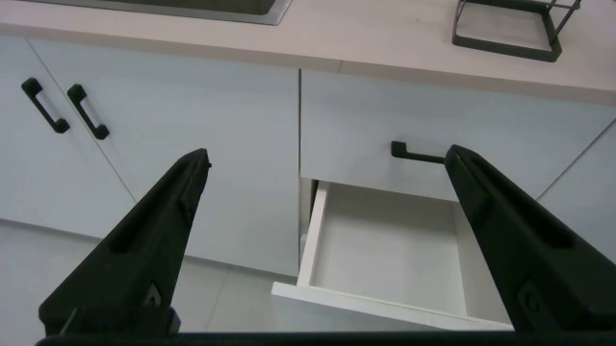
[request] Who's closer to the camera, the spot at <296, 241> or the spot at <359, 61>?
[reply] spot at <359, 61>
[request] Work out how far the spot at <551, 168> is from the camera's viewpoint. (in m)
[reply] 0.405
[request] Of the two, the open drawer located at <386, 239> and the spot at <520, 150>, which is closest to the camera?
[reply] spot at <520, 150>
